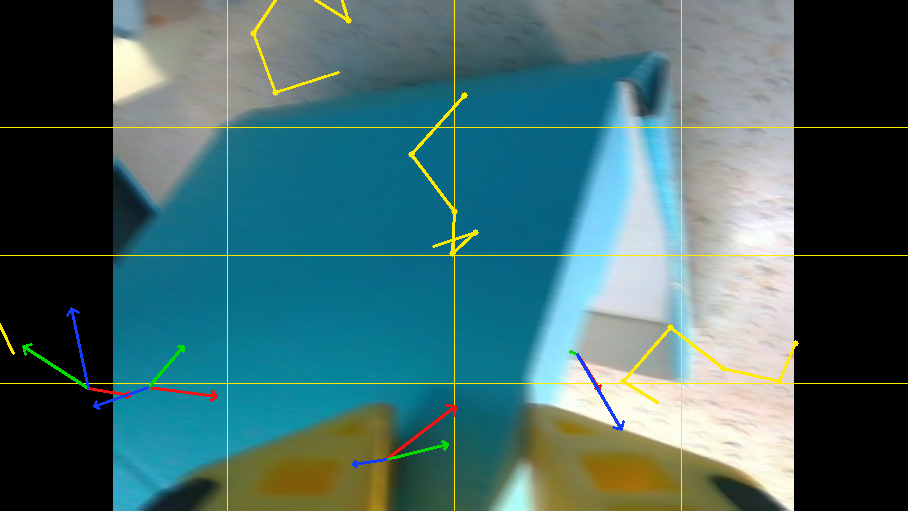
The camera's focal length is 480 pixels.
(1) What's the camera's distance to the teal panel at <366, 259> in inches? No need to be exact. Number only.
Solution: 5
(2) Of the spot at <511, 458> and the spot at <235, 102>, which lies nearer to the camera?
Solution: spot at <511, 458>
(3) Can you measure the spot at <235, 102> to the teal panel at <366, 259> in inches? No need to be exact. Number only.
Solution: 11
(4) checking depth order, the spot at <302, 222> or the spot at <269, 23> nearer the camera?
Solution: spot at <302, 222>
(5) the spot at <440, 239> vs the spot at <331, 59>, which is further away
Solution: spot at <331, 59>
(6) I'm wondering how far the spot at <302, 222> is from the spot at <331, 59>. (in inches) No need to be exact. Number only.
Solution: 5
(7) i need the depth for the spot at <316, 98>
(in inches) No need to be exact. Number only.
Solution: 11
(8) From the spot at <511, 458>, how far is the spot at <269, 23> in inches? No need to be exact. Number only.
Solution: 11
